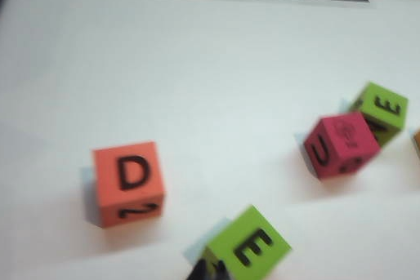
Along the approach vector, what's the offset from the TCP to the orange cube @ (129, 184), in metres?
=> 0.170m along the approach axis.
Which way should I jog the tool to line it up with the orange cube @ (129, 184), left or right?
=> Should be left.
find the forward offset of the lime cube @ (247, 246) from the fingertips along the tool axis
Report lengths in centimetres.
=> 14.2cm ahead.
